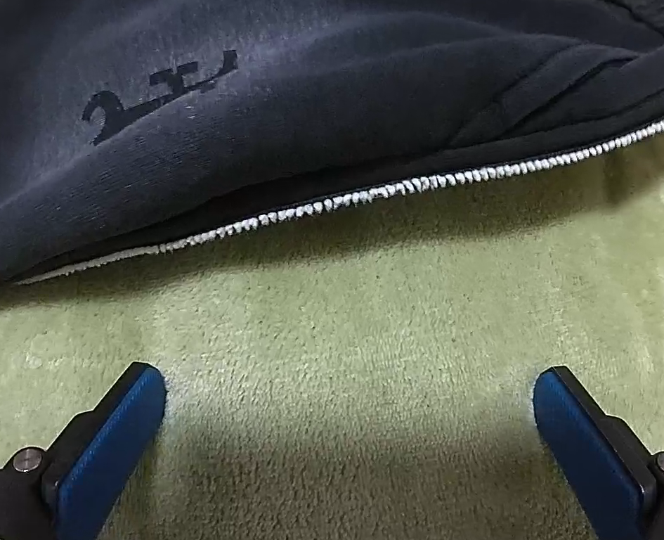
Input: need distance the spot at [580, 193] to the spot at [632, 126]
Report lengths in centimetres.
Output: 3.2 centimetres
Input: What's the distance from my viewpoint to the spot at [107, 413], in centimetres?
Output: 8.0 centimetres
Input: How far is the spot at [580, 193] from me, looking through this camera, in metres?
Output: 0.123 metres
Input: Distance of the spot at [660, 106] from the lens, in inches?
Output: 3.7 inches
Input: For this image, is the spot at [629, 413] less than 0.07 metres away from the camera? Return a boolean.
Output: false
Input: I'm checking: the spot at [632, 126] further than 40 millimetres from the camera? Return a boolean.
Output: true
